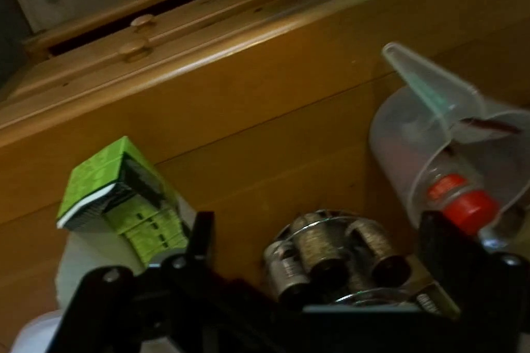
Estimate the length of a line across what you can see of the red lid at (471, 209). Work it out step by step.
True size ≈ 3.4 cm
Endpoints: (458, 197), (486, 224)
Apparent size = √((486 - 458)² + (224 - 197)²) = 39 px
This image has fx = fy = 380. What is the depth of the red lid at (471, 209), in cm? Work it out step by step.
Depth = focal length · true size / apparent size = 380 · 3.4 / 39 = 33.1 cm
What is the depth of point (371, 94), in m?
0.413
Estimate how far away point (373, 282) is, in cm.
43.6
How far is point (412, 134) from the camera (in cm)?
38.8
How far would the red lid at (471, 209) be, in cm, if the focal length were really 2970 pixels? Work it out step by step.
Depth = focal length · true size / apparent size = 2970 · 3.4 / 39 = 258.9 cm
